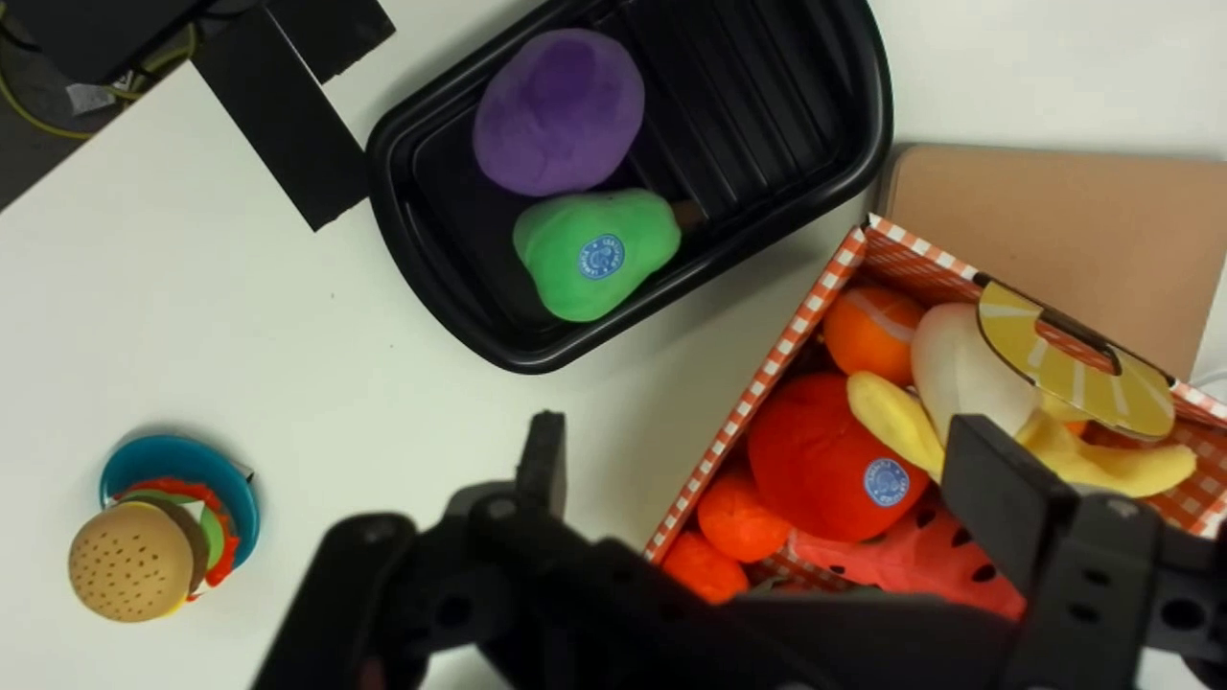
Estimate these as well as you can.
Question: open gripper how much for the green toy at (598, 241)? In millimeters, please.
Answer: 74 millimetres.

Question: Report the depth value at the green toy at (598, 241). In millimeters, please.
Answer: 326 millimetres.

